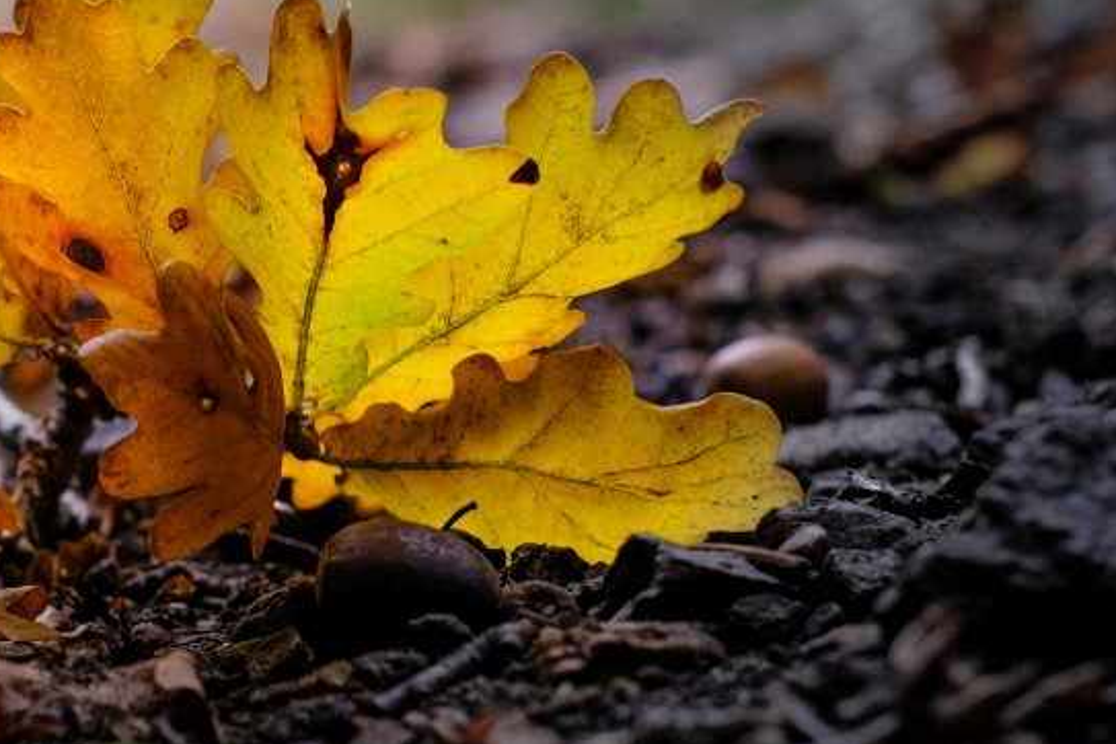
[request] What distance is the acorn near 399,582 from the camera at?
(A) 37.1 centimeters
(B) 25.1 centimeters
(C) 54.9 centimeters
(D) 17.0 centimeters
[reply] (B) 25.1 centimeters
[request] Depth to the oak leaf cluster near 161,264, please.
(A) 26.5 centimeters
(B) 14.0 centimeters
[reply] (A) 26.5 centimeters
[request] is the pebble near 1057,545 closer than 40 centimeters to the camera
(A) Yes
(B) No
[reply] (A) Yes
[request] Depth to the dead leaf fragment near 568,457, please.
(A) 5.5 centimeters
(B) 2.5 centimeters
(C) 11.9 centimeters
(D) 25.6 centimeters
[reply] (D) 25.6 centimeters
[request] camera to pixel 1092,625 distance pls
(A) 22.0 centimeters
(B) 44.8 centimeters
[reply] (A) 22.0 centimeters
